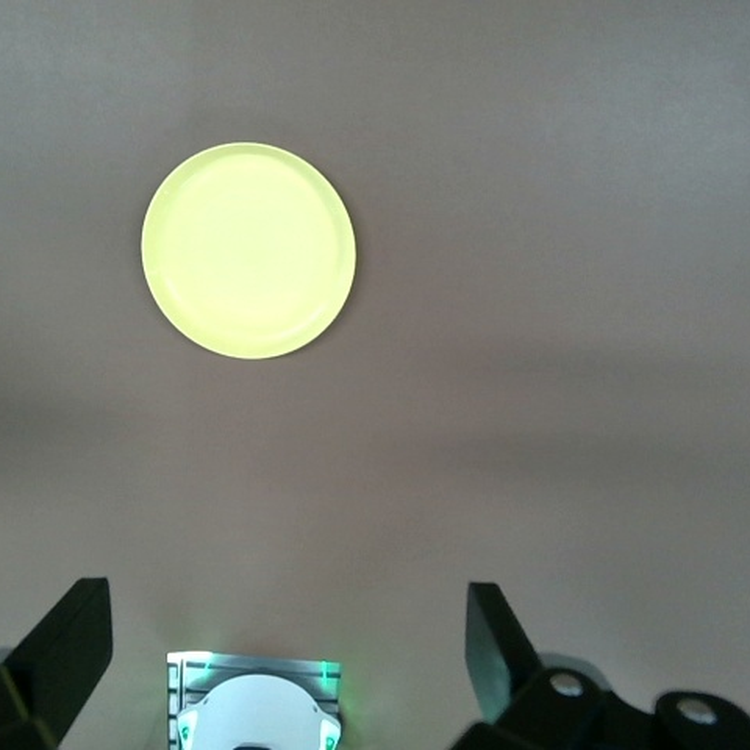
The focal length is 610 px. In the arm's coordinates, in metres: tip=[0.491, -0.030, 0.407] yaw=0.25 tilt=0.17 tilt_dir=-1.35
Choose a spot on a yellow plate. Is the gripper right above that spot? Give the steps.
Yellow plate: at (249, 241)
Spot straight below the gripper: (320, 319)
Gap right in the image ≈ -0.062 m
Gap up in the image ≈ 0.068 m
Image right, in the arm's axes = (cos(yaw), sin(yaw)) = (cos(0.25), sin(0.25)) = (0.969, 0.247)
Image up, in the arm's axes = (-sin(yaw), cos(yaw)) = (-0.247, 0.969)
Move = gap right · image right + gap up · image up = -0.062 · (0.969, 0.247) + 0.068 · (-0.247, 0.969) = (-0.077, 0.051) m
Target = tip + move = (0.491, -0.030) + (-0.077, 0.051) = (0.414, 0.021) m
Distance to move = √((-0.077)² + 0.051²) = 0.092 m
Lined up (within 0.02 m)? 0.092 ≥ 0.02, so no
